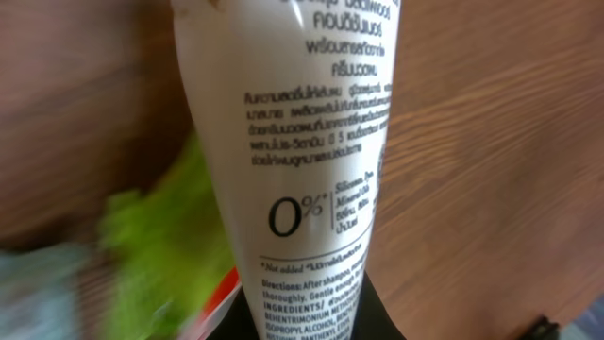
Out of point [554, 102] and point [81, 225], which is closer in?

Point [81, 225]

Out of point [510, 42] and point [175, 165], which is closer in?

Point [175, 165]

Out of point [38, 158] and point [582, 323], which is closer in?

Point [38, 158]

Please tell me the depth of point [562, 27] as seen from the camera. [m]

0.32 metres

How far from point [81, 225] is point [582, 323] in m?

0.71 metres

